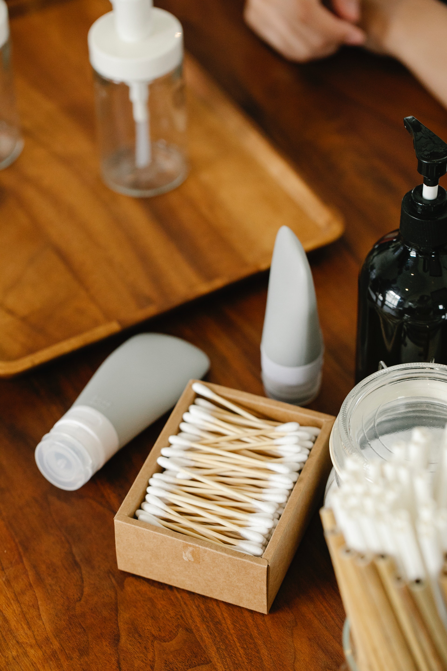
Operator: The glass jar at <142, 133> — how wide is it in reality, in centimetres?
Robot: 7.3 centimetres
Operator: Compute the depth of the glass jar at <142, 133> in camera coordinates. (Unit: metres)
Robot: 0.710 metres
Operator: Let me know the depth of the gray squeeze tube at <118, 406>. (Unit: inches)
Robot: 21.9 inches
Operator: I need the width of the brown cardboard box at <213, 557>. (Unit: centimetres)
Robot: 8.6 centimetres
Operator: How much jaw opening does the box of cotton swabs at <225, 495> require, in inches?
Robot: 3.2 inches
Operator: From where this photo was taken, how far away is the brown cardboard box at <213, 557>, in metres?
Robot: 0.482 metres
